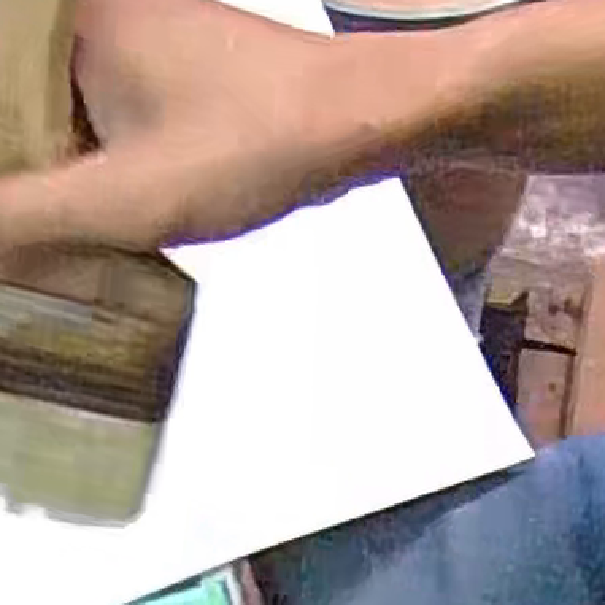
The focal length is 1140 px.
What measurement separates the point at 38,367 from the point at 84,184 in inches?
2.35

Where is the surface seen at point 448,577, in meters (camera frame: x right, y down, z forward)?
(0.066, 0.123, 0.524)

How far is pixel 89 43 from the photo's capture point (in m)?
0.260

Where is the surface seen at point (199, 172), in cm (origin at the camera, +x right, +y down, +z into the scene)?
(-2.3, -3.0, 25.8)

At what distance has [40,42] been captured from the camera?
0.825 ft

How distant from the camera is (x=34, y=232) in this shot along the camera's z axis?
25.7 centimetres

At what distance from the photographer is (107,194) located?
25.7cm

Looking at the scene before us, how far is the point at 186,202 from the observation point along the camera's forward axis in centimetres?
25.9

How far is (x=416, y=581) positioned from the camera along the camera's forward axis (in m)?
0.524

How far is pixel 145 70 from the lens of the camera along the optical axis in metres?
0.261

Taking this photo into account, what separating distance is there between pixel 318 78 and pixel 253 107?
20 mm

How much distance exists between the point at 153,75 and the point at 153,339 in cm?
6.8

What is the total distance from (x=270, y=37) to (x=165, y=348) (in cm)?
8.3

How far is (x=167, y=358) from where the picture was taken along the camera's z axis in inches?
11.58

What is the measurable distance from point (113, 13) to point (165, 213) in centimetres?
4.9

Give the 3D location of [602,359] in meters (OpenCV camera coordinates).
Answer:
(0.175, 0.033, 0.673)

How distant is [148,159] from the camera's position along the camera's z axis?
0.258 m
